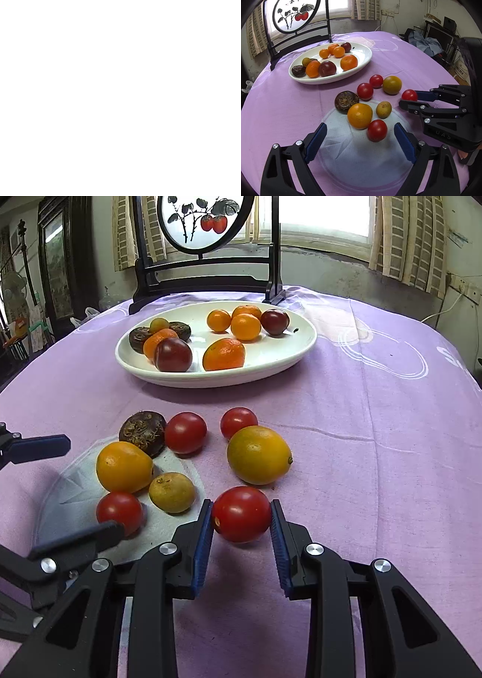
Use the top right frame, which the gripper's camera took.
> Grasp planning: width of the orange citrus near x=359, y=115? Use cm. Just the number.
4
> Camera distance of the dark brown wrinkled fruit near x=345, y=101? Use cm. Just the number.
15
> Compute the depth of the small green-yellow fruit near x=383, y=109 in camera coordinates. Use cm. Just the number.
14
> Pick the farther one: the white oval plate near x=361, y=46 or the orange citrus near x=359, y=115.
white oval plate
